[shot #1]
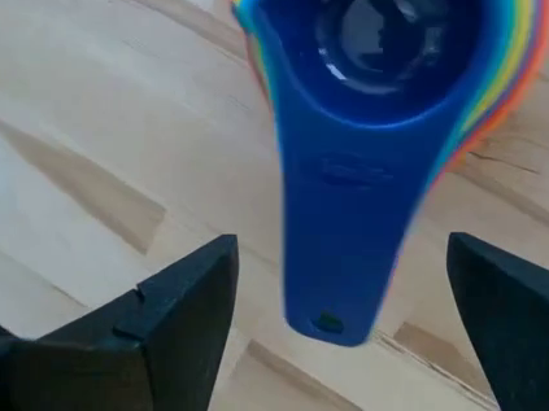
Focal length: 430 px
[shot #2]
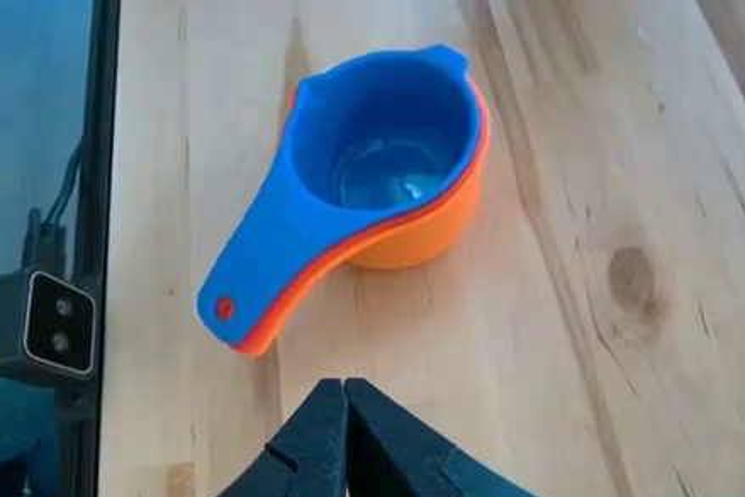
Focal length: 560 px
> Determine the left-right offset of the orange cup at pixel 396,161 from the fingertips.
Right 34 mm.
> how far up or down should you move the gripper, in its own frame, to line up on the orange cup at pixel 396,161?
Up 29 mm.
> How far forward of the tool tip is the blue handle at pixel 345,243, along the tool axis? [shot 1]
About 12 mm.
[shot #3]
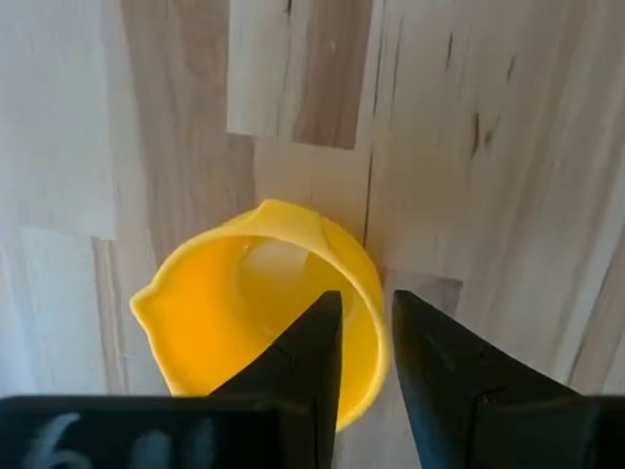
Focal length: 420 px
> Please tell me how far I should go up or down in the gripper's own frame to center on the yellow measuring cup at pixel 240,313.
Down 26 mm.
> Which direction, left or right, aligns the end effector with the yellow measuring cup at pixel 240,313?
Left.
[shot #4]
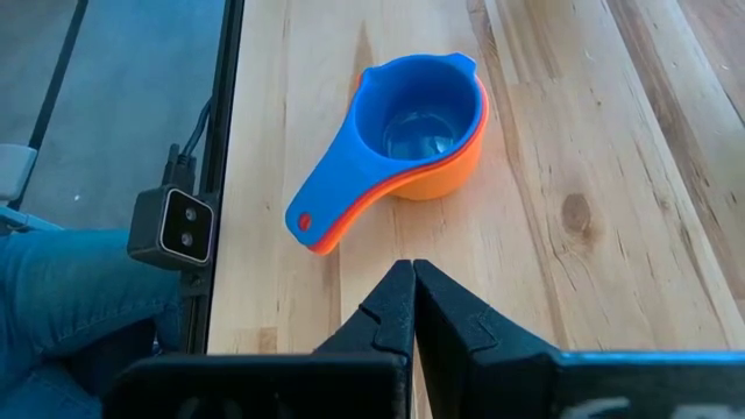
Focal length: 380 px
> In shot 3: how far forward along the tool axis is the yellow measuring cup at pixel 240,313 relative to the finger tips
About 44 mm.
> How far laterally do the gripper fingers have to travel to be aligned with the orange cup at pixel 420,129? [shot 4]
Right 15 mm.
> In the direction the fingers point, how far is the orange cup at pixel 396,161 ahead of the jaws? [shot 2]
About 165 mm.
